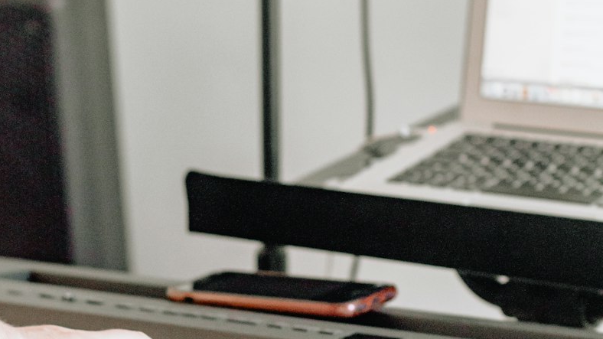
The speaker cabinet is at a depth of 2.0 metres.
